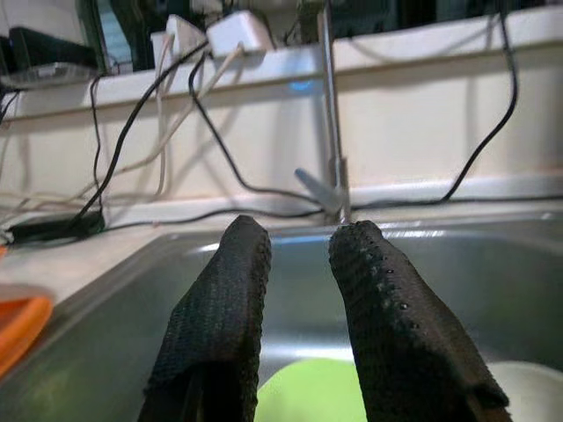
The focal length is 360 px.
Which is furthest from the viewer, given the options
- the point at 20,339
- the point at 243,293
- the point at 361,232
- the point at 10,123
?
the point at 10,123

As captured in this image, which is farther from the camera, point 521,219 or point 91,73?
point 91,73

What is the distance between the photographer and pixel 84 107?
553mm

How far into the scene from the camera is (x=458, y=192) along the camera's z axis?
497 mm

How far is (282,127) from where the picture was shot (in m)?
0.529

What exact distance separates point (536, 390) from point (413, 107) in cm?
35.2

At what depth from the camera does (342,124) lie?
50.9 centimetres

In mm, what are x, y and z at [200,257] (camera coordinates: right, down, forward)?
(-111, 72, 466)

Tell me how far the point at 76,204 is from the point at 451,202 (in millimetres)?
609

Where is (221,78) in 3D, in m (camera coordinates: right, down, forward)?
(-0.088, -0.176, 0.495)

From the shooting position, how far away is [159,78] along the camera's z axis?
0.482 metres

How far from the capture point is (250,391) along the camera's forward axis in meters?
0.063

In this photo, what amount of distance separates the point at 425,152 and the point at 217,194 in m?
0.326

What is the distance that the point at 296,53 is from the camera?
0.468 meters

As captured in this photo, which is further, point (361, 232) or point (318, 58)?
point (318, 58)

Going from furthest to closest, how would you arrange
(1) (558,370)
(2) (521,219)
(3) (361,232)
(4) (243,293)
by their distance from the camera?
(2) (521,219)
(1) (558,370)
(3) (361,232)
(4) (243,293)

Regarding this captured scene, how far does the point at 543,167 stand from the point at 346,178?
274 mm

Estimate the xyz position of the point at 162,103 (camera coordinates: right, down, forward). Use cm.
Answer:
(-18.5, -15.2, 53.3)

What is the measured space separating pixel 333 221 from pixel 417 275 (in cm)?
41.3

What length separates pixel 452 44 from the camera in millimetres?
432

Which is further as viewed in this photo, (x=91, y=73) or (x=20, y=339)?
(x=91, y=73)

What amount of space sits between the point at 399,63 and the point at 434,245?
0.237m

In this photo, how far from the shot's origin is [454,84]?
47.1cm
